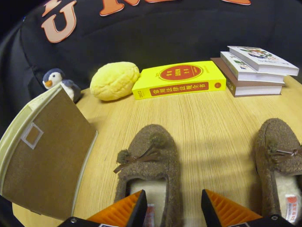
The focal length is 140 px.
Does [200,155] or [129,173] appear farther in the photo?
[200,155]

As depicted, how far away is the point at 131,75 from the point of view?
43.1 centimetres

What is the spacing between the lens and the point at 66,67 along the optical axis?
72.5cm

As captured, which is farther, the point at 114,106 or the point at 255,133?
the point at 114,106

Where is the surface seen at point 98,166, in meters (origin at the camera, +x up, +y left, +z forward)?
(-0.120, 0.114, 0.264)

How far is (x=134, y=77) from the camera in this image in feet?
1.451

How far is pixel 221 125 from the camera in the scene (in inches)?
10.49

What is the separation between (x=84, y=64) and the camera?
0.696 metres

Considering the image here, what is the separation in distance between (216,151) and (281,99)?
285 mm

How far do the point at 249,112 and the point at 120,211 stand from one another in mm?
329

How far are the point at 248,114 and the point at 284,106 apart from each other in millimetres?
129

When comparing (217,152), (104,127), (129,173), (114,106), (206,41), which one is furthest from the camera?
(206,41)

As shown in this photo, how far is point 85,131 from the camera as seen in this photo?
0.308 meters

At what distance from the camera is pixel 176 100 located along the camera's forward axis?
38.3cm

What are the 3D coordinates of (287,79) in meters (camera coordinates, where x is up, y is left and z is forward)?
(0.185, -0.493, 0.340)

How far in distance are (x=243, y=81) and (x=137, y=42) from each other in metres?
0.488

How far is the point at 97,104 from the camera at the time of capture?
0.490 metres

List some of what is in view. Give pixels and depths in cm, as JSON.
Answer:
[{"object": "table", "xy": [214, 121], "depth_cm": 28.1}]
